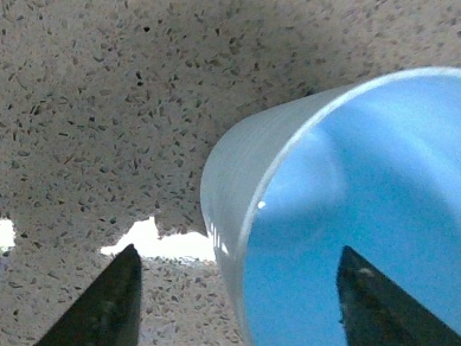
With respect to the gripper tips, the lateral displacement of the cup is 2.3 inches to the right.
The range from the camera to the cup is 5.3 inches.
